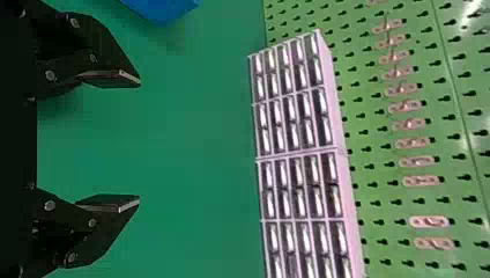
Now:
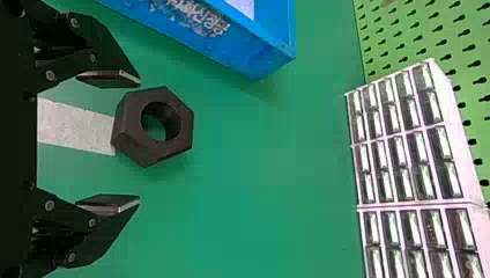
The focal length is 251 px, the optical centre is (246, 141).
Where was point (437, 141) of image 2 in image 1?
[318, 100]
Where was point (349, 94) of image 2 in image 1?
[252, 56]
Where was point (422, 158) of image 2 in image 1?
[307, 113]
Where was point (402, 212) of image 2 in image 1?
[290, 160]
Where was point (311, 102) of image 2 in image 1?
[216, 59]
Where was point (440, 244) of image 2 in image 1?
[315, 182]
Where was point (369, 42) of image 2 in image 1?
[271, 10]
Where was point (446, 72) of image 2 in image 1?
[328, 45]
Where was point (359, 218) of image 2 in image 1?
[258, 168]
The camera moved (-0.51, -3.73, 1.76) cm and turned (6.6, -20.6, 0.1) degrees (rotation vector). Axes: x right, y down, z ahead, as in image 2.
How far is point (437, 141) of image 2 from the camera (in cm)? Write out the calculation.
Same point in image 1: (318, 100)
Lens distortion: small
Corrected for the turn = (318, 100) rotated by (-6.6, 20.6, -0.1) degrees = (430, 124)
Disparity in y = 124 − 141 = -17 px
Pixels from centre = 124 − 141 = -17 px
Depth = (focal length × move down − pixels from centre × move ahead) / disparity = (251 × (-3.73) − (-17) × 1.76) / (-17) = (-936.23 − (-29.92)) / (-17) = -906.31 / (-17) = 53.3 cm
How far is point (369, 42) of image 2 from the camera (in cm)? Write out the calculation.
Same point in image 1: (271, 10)
Lens distortion: small
Corrected for the turn = (271, 10) rotated by (-6.6, 20.6, -0.1) degrees = (366, 33)
Disparity in y = 33 − 42 = -9 px, too small to triangulate
Depth ≈ 88.5 cm
